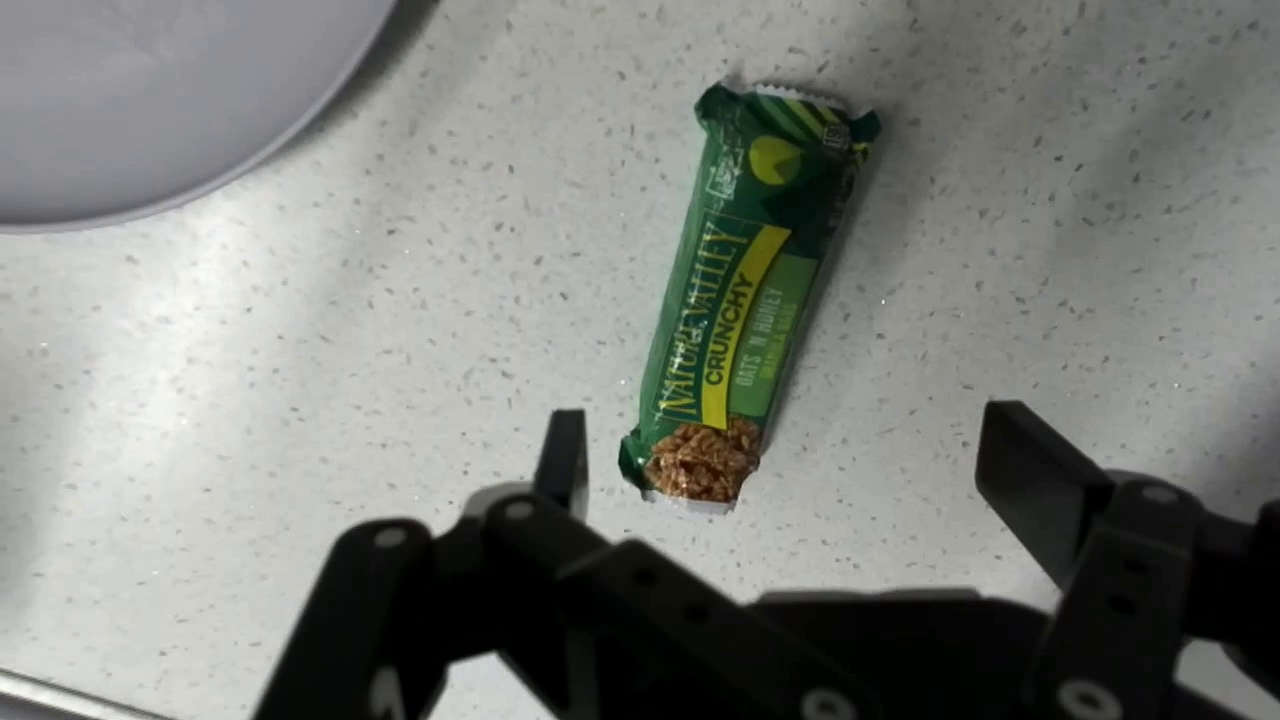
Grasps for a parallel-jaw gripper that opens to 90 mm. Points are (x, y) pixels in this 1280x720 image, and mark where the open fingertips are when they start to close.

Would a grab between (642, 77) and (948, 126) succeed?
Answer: No

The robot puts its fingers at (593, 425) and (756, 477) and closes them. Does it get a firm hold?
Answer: No

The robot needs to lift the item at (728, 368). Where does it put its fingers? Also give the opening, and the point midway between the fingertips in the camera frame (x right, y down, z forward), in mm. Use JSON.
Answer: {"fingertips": [[627, 290], [815, 332]], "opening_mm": 62, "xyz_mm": [24, -13, 229]}

